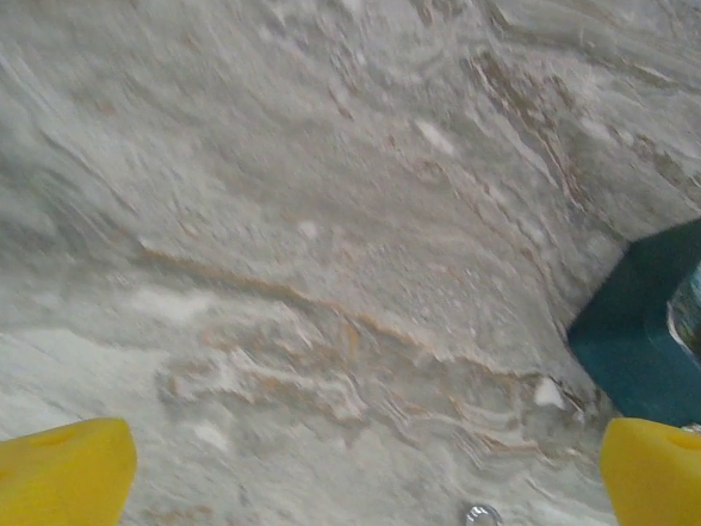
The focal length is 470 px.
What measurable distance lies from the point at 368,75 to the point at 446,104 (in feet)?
0.191

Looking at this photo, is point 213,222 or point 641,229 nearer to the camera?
point 213,222

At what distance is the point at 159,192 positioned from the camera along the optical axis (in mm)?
239

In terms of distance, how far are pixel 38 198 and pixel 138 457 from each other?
0.418ft

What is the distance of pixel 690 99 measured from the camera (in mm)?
432

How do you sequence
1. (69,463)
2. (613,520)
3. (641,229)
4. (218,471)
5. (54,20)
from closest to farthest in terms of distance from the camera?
(69,463) → (218,471) → (54,20) → (613,520) → (641,229)

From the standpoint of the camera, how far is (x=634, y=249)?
0.336 meters

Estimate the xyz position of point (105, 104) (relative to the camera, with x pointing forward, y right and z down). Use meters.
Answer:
(0.242, -0.126, -0.082)

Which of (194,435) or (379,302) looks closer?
(194,435)

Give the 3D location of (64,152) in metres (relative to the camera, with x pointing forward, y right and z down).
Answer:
(0.229, -0.139, -0.054)

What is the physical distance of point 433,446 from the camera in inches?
9.94

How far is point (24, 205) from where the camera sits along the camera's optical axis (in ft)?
0.710

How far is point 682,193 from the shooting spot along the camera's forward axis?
0.390 meters

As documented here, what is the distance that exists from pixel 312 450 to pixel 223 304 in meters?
0.085

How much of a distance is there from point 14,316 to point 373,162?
0.200 metres

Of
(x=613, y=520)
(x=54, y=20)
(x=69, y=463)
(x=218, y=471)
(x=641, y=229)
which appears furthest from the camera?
(x=641, y=229)

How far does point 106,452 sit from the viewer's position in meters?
0.086

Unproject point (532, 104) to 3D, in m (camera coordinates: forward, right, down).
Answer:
(0.354, 0.139, -0.121)

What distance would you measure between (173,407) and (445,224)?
18.6 cm

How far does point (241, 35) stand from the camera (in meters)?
0.281

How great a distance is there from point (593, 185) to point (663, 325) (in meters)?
0.148

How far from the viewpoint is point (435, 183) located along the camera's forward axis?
0.302m

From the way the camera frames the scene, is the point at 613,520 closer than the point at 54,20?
No
